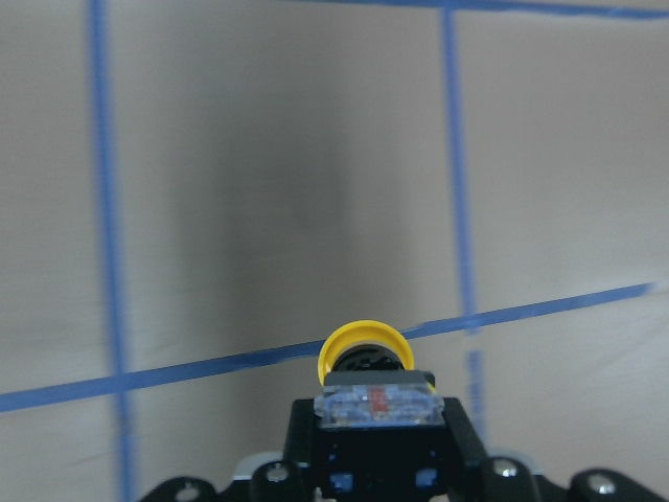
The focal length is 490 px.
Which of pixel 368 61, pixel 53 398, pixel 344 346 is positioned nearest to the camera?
pixel 344 346

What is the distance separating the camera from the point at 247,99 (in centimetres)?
30.9

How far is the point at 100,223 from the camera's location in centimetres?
28.8

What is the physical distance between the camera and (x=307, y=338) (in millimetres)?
321

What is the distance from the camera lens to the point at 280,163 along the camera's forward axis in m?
0.315

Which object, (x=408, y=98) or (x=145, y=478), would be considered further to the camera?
(x=408, y=98)

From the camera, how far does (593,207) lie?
1.241ft

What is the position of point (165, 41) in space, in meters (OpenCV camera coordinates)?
(-0.107, -0.126, 0.295)

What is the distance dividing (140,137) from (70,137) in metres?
0.038

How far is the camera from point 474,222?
0.352 m

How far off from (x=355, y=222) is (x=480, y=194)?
9.6 centimetres

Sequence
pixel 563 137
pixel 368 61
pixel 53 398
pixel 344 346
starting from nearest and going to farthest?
pixel 344 346 → pixel 53 398 → pixel 368 61 → pixel 563 137

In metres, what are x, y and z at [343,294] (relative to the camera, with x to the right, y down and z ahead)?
(0.000, 0.029, 0.327)

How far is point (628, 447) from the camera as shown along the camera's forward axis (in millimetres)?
389

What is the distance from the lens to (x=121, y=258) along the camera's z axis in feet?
0.955

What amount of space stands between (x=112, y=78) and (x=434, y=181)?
214 mm

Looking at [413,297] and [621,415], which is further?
[621,415]

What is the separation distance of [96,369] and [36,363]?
0.032 meters

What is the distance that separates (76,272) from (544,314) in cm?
32.0

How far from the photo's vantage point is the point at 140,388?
11.59 inches

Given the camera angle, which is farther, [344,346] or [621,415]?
[621,415]

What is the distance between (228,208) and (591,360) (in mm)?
296

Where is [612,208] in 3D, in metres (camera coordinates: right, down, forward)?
(0.211, -0.033, 0.383)
